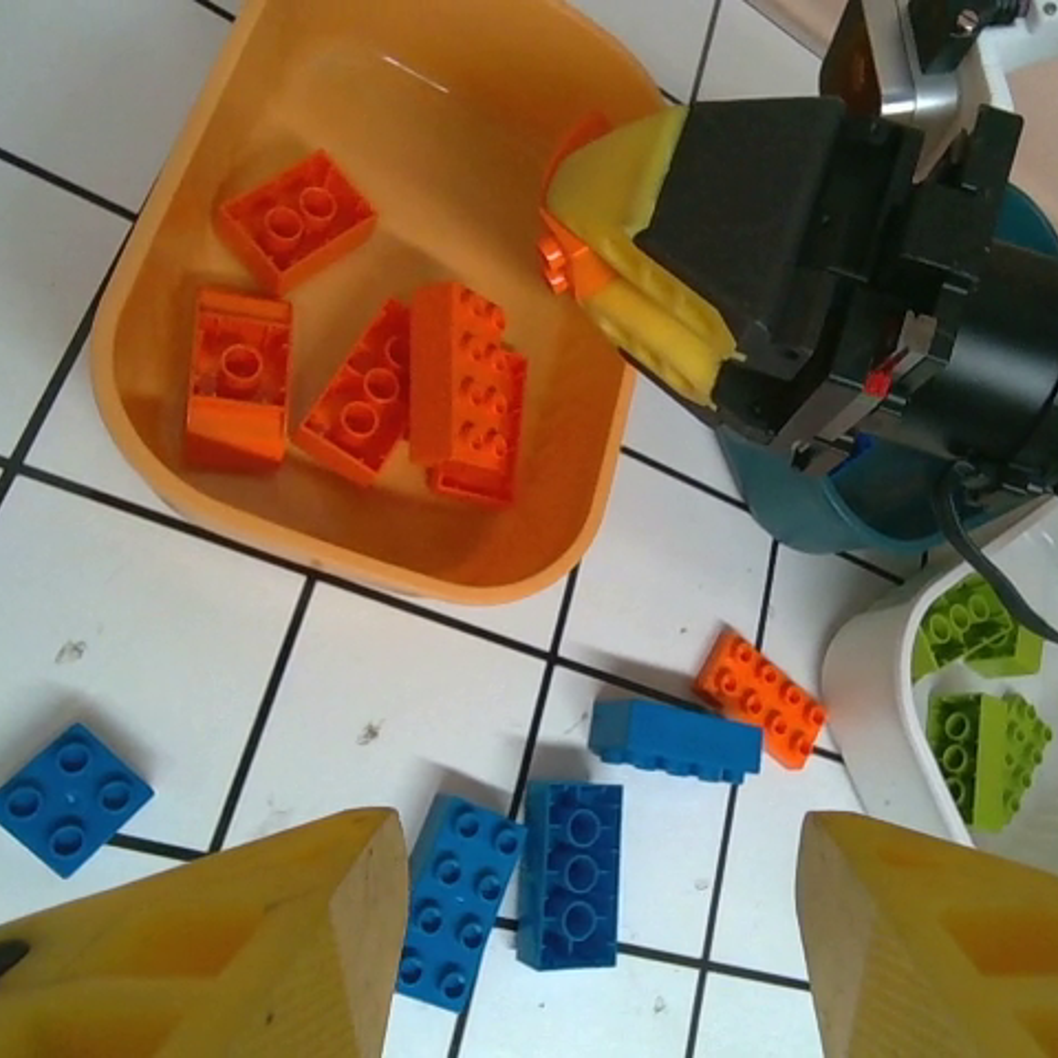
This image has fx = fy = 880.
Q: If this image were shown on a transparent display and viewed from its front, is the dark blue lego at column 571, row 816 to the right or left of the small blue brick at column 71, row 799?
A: right
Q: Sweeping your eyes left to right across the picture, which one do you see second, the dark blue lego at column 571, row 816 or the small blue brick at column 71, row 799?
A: the dark blue lego
